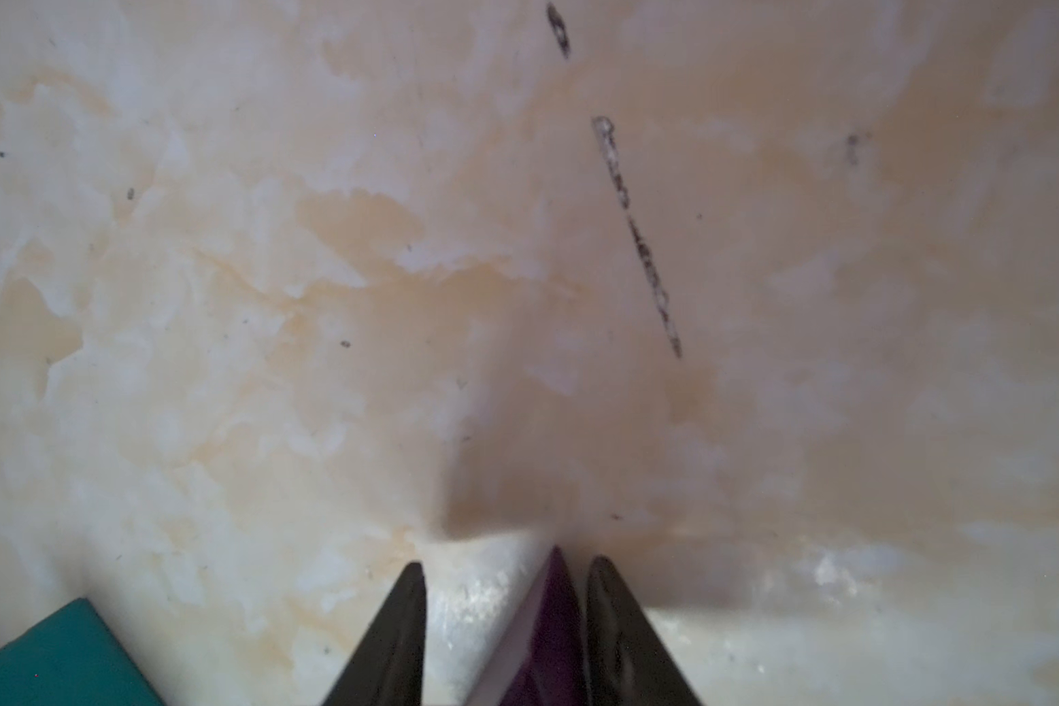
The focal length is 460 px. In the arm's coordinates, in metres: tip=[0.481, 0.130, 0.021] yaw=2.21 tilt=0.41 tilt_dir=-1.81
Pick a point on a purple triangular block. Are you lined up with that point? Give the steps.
Purple triangular block: pixel (544, 653)
Where the gripper would land: (506, 569)
Error right in the image ≈ 0.013 m
Error up in the image ≈ 0.002 m
Image right, in the arm's axes = (cos(yaw), sin(yaw)) = (cos(2.21), sin(2.21)) = (-0.597, 0.803)
Image up, in the arm's axes = (-sin(yaw), cos(yaw)) = (-0.803, -0.597)
Move = error right * image right + error up * image up = 0.013 * (-0.597, 0.803) + 0.002 * (-0.803, -0.597) = (-0.009, 0.009) m
Goal = tip + move = (0.481, 0.130) + (-0.009, 0.009) = (0.472, 0.139) m
Distance to move = sqrt((-0.009)^2 + 0.009^2) = 0.013 m
Lined up (within 0.02 m)? 0.013 < 0.02, so yes
